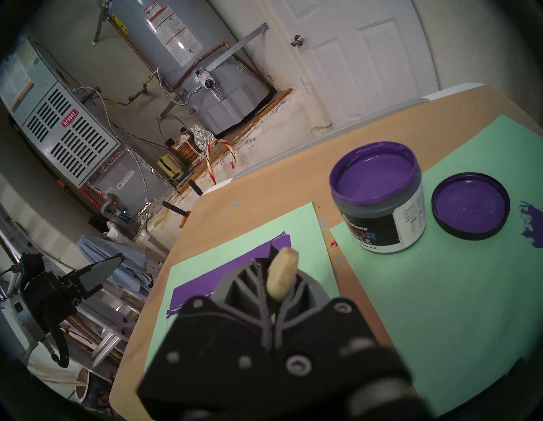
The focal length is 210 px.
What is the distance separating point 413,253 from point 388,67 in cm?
115.5

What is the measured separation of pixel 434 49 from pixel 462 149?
2.849ft

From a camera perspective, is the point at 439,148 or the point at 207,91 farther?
the point at 207,91

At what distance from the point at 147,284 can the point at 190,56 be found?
4.631 feet

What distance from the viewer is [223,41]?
122.6cm

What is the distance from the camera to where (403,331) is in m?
0.134

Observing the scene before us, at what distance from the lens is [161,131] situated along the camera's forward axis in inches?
70.35

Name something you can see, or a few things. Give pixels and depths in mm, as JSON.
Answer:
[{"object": "paint", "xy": [375, 174], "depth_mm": 170}]

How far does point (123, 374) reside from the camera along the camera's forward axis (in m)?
0.245

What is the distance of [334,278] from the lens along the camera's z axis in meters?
0.194

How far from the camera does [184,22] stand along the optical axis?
1127 millimetres

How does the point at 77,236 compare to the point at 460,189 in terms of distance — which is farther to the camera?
the point at 77,236

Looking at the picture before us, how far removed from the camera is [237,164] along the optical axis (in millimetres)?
1446

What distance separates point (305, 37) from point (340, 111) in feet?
1.785

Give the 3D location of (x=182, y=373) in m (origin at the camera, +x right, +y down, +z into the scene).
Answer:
(-0.023, 0.044, 0.047)

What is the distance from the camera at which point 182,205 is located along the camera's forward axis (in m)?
1.319

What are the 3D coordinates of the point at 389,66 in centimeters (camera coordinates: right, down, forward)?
(60.1, -69.3, 91.4)

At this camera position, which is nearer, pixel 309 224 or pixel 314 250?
pixel 314 250
